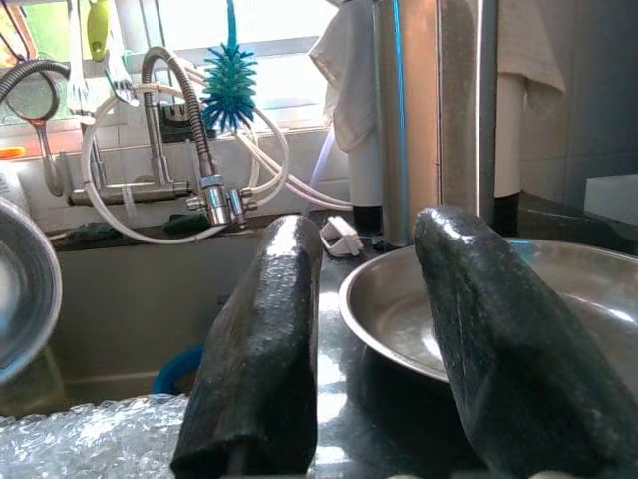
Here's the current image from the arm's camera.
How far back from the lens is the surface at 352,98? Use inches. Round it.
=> 18 inches.
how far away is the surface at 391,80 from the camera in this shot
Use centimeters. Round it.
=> 36 centimeters.
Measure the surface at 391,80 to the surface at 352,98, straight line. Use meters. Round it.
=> 0.09 meters.
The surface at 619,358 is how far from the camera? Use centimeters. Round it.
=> 20 centimeters.
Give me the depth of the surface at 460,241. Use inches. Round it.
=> 3 inches.
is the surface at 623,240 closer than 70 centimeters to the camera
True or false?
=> True.
